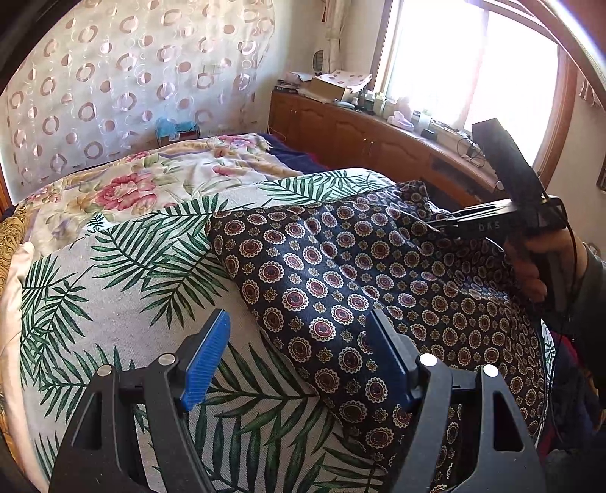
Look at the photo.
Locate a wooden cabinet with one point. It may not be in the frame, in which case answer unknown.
(x=360, y=137)
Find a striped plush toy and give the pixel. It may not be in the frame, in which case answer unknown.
unknown
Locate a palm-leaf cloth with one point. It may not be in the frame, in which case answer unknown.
(x=125, y=266)
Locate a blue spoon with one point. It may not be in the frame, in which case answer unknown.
unknown
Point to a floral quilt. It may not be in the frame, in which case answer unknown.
(x=152, y=178)
